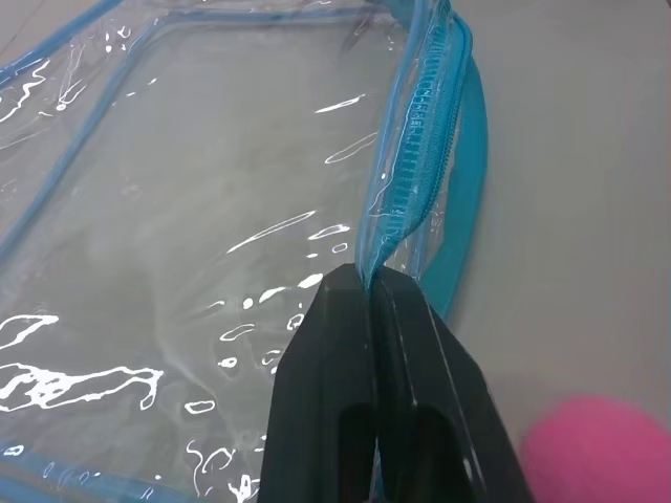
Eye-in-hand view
camera range to the surface at 468,373:
0.06 meters
larger camera distance the surface at 363,245 or the surface at 429,55:
the surface at 429,55
distance from camera to the surface at 411,150:
0.10 meters
